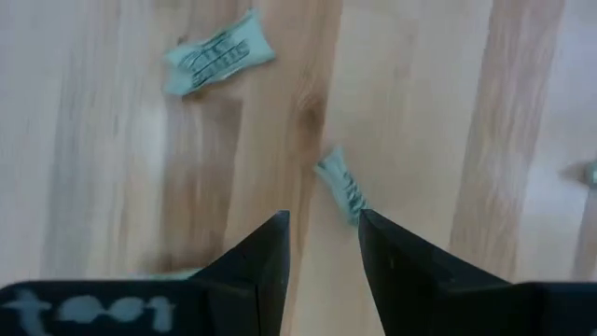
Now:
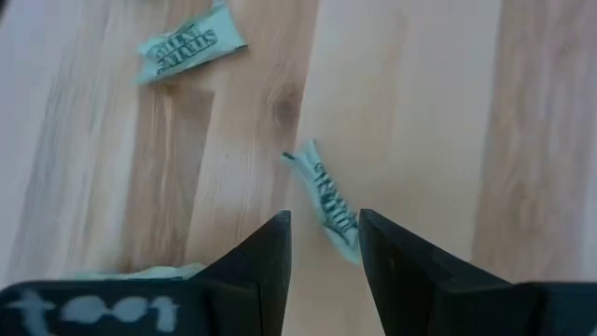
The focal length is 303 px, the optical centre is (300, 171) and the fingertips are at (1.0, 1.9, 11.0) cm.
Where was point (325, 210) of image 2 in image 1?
[352, 211]
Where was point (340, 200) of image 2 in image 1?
[363, 202]
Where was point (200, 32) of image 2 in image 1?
[233, 44]
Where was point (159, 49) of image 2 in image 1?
[194, 62]
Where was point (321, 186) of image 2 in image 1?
[350, 192]
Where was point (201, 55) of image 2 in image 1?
[234, 67]
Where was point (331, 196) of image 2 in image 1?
[358, 200]
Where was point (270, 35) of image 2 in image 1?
[296, 45]
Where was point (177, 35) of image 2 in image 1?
[211, 47]
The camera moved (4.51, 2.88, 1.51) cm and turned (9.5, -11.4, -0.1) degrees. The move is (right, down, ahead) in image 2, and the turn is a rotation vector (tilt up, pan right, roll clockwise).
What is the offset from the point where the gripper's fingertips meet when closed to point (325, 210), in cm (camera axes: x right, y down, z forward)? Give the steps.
In image 1: (352, 211)
Lens distortion: small
With the camera's turn undone = (352, 211) rotated by (-9.5, 11.4, 0.1) degrees = (421, 268)
Parallax in x = 421 - 325 = 96 px
Pixels from centre = 421 - 300 = 121 px
Depth = (focal length * move right - pixels from centre * move ahead) / parallax = (303 * 4.51 - 121 * 1.51) / 96 = (1366.53 - 182.71) / 96 = 1183.82 / 96 = 12.3 cm
Right of the camera = (x - centre x) * depth / focal length = (325 - 300) * 12.3 / 303 = 1.0 cm
Down from the camera = (y - centre y) * depth / focal length = (210 - 171) * 12.3 / 303 = 1.6 cm
From the fingertips = (right, down, depth) - fingertips = (1.0, 1.6, 12.3) - (1.0, 1.9, 11.0) = (0.0, -0.3, 1.3) cm
Would closing now pinch that exact spot? maybe
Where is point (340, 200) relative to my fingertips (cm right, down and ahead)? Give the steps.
In image 1: (363, 202)
Lens distortion: small
With the camera's turn undone = (363, 202) rotated by (-9.5, 11.4, 0.1) degrees = (433, 258)
Parallax in x = 433 - 340 = 93 px
Pixels from centre = 433 - 300 = 133 px
Depth = (focal length * move right - pixels from centre * move ahead) / parallax = (303 * 4.51 - 133 * 1.51) / 93 = (1366.53 - 200.83) / 93 = 1165.7 / 93 = 12.5 cm
Right of the camera = (x - centre x) * depth / focal length = (340 - 300) * 12.5 / 303 = 1.7 cm
Down from the camera = (y - centre y) * depth / focal length = (200 - 171) * 12.5 / 303 = 1.2 cm
From the fingertips = (right, down, depth) - fingertips = (1.7, 1.2, 12.5) - (1.0, 1.9, 11.0) = (0.7, -0.7, 1.5) cm
Would closing now pinch that exact spot? no
